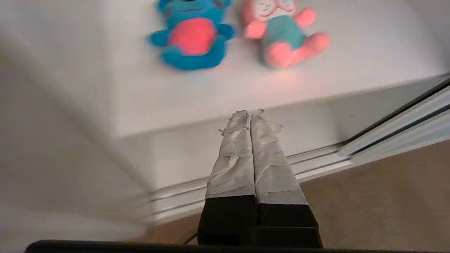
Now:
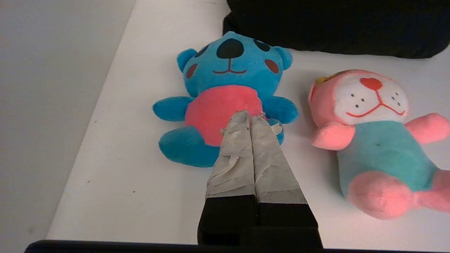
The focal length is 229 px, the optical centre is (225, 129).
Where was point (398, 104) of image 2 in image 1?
[287, 5]
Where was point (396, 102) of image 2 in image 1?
[285, 4]
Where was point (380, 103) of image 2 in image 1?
[276, 6]
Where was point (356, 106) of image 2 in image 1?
[264, 10]
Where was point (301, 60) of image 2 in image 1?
out of view
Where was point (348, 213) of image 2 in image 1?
[269, 72]
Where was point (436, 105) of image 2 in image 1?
[322, 6]
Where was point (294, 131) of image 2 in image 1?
[235, 36]
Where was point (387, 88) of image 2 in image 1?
out of view
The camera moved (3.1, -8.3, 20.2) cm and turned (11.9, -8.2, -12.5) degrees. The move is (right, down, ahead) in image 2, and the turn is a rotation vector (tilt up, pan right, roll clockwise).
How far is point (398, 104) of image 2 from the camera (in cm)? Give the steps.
In image 1: (287, 5)
Lens distortion: small
With the camera's turn undone = (287, 5) rotated by (-11.9, 8.2, 12.5) degrees = (337, 75)
Shift in x = 337 - 398 = -61 px
Pixels from centre = 337 - 225 = 112 px
Depth = (focal length × move right - pixels from centre × move ahead) / shift = (229 × 3.1 - 112 × 20.2) / (-61) = (709.9 - 2262.4) / (-61) = -1552.5 / (-61) = 25.5 cm
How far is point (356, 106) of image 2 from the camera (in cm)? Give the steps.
In image 1: (264, 10)
Lens distortion: small
With the camera's turn undone = (264, 10) rotated by (-11.9, 8.2, 12.5) degrees = (314, 75)
Shift in x = 314 - 356 = -42 px
Pixels from centre = 314 - 225 = 89 px
Depth = (focal length × move right - pixels from centre × move ahead) / shift = (229 × 3.1 - 89 × 20.2) / (-42) = (709.9 - 1797.8) / (-42) = -1087.9 / (-42) = 25.9 cm
